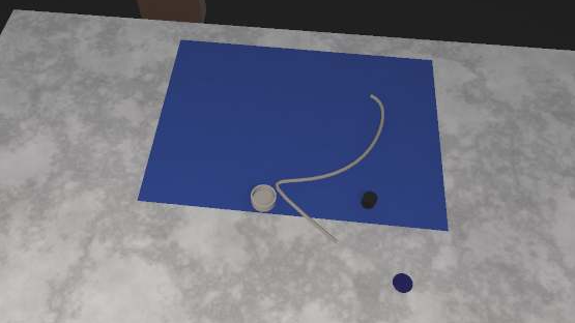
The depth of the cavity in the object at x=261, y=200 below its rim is 0.011 m.
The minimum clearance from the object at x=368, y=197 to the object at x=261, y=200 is 0.113 m.
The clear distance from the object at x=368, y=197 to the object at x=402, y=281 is 0.092 m.
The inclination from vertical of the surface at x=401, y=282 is 90 deg.
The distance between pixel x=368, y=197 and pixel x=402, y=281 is 0.113 m.
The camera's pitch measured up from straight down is 33 deg.
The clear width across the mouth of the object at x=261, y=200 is 0.029 m.
